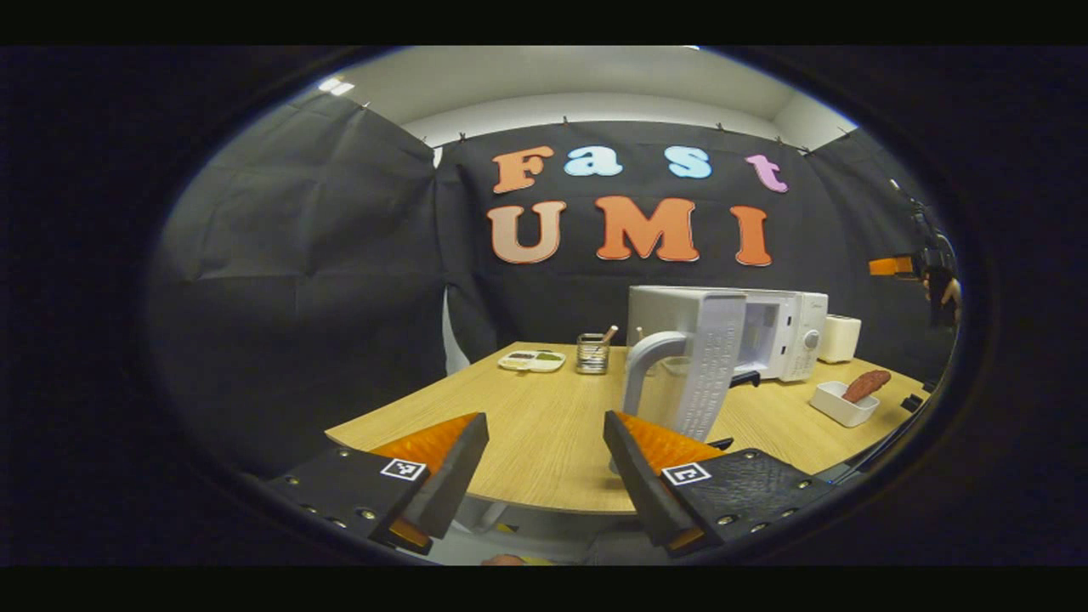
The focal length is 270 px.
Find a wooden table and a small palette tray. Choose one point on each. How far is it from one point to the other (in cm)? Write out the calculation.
Wooden table: pixel (527, 425), depth ≈ 40.8 cm
Small palette tray: pixel (532, 360), depth ≈ 73.9 cm
Gap in the image plane ≈ 5.6 cm
Depth gap = 73.9 - 40.8 = 33.1 cm
Straight-line distance = sqrt(gap in the image plane^2 + depth gap^2) = sqrt(5.6^2 + 33.1^2) = 33.6 cm
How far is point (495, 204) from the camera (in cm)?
108.4
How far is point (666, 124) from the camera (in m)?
0.824
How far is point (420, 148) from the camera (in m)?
1.059
